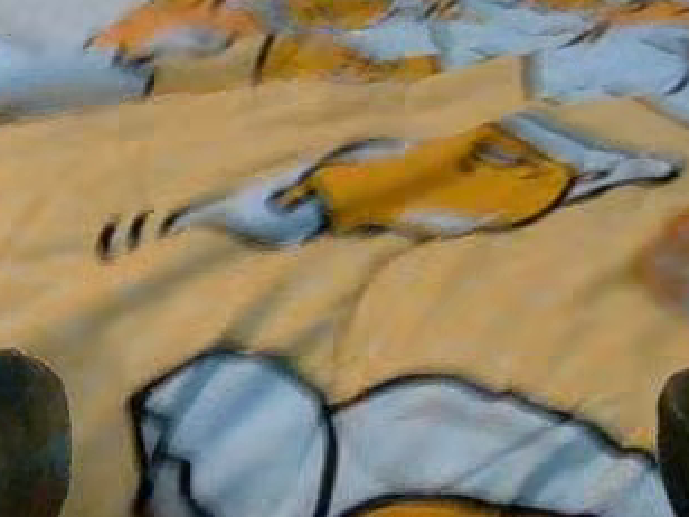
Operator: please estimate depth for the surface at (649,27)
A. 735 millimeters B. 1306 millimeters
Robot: A. 735 millimeters
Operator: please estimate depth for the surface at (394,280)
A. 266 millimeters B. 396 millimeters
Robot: B. 396 millimeters
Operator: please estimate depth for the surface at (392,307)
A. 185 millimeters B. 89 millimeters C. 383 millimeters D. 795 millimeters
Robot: C. 383 millimeters
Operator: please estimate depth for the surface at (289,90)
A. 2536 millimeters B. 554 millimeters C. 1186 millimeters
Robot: B. 554 millimeters
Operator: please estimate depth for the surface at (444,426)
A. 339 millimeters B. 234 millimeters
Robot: A. 339 millimeters
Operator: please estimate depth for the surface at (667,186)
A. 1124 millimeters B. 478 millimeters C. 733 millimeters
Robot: B. 478 millimeters
